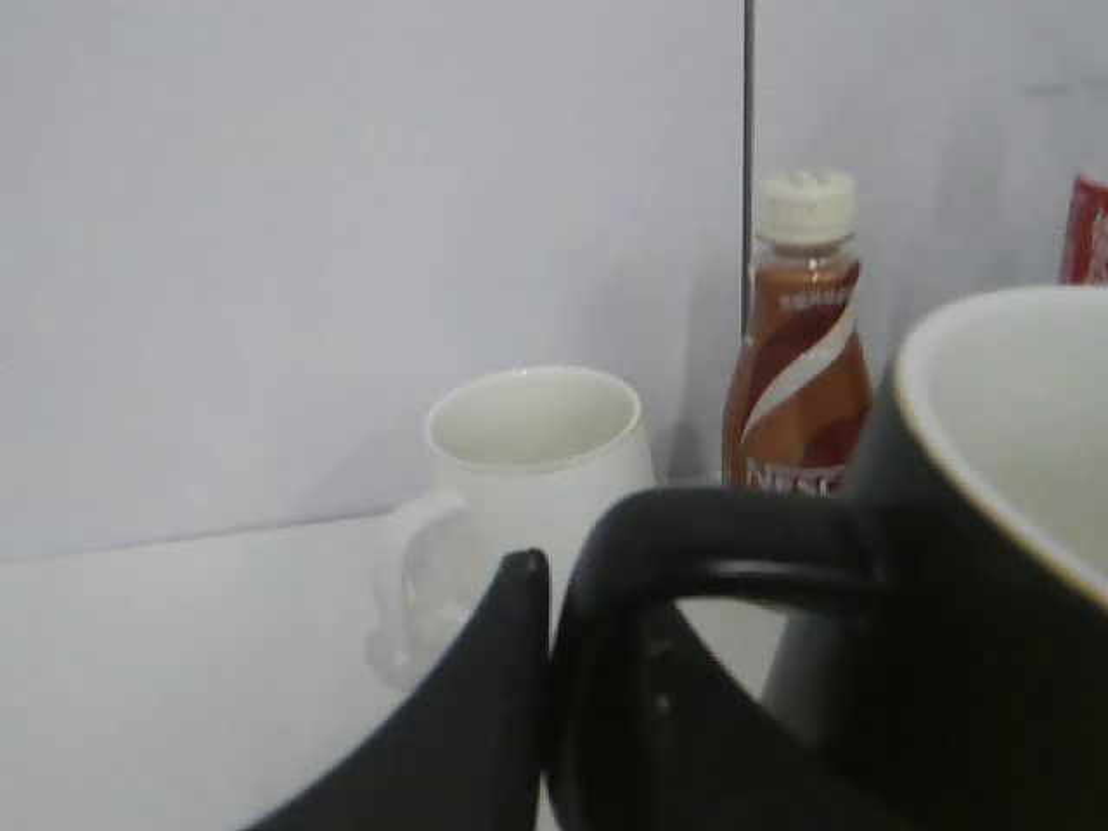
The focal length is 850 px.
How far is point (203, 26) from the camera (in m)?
0.33
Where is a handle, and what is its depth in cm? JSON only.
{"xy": [798, 553], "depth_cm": 8.5}
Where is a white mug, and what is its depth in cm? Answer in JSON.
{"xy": [537, 449], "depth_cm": 34.9}
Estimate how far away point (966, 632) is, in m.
0.07
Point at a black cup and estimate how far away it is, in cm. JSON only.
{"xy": [937, 691], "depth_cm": 7.7}
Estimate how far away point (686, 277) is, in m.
0.39
